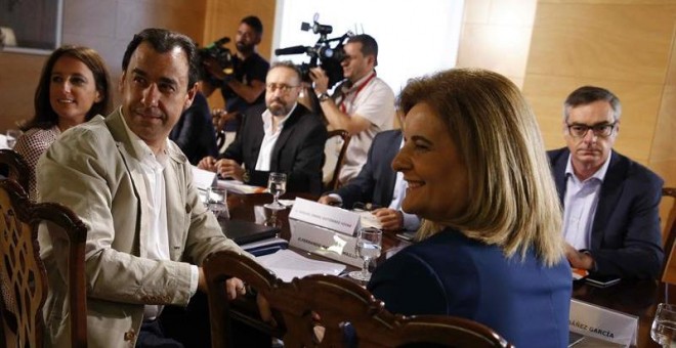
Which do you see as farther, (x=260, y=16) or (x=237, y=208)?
(x=260, y=16)

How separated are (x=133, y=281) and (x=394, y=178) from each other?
1.78 m

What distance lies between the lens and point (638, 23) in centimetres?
352

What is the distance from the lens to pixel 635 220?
84.7 inches

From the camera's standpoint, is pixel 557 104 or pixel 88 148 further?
pixel 557 104

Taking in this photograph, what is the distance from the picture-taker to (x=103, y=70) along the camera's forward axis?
2.42m

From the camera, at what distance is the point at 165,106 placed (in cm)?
154

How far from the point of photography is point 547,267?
1022mm

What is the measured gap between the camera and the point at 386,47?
5344mm

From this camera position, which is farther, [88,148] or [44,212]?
[88,148]

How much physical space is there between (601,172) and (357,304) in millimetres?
1829

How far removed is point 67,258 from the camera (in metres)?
1.30

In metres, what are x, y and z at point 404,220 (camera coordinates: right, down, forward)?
(0.25, 0.17, 2.26)

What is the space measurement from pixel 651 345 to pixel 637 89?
2.55 m

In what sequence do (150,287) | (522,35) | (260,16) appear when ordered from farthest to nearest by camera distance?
(260,16) → (522,35) → (150,287)

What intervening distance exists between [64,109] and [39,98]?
13cm

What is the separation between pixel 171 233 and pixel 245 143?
2069 millimetres

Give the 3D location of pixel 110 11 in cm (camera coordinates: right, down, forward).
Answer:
(-204, -146, 541)

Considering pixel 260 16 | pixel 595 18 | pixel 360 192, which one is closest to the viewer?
pixel 360 192

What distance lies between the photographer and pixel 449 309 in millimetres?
864

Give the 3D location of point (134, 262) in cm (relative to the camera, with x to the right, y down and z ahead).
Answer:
(-46, 20, 136)

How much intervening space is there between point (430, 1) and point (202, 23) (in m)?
2.45

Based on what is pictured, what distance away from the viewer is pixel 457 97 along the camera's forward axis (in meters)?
1.01
